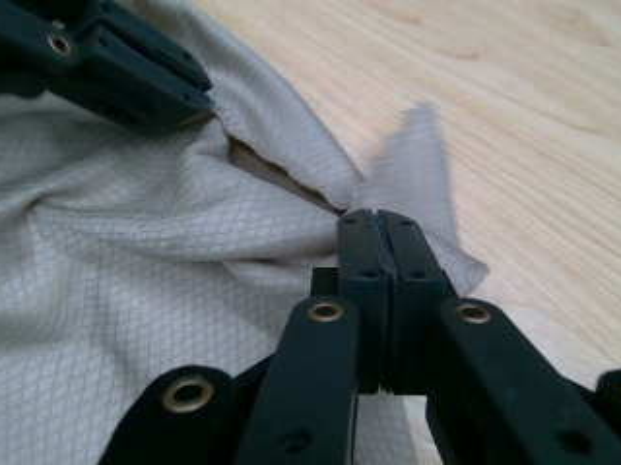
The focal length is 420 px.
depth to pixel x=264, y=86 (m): 0.158
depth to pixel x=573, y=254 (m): 0.147
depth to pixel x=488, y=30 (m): 0.200
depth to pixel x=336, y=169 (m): 0.141
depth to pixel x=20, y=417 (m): 0.113
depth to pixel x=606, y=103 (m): 0.184
